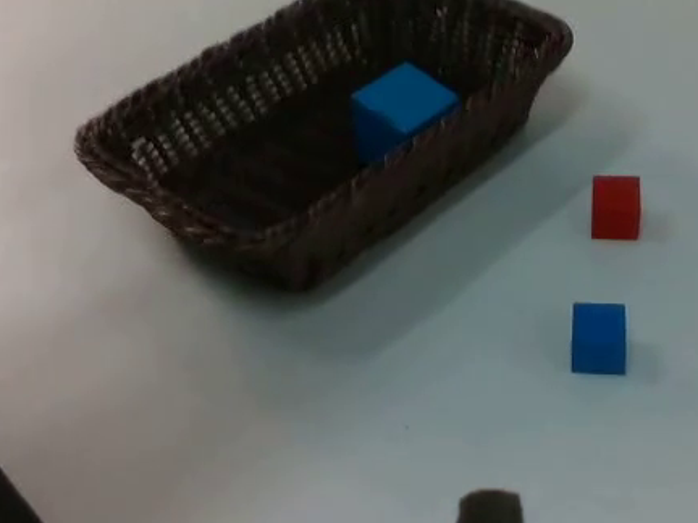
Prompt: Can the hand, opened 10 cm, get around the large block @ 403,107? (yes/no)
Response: Yes

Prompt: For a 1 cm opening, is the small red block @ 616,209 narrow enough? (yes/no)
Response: No

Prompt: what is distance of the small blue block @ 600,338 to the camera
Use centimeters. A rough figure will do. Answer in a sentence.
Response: Looking through the camera, the small blue block @ 600,338 is about 51 cm away.

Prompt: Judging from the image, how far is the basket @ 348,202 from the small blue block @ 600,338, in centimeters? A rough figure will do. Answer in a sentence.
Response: A straight line from the basket to the small blue block @ 600,338 would be 15 cm long.

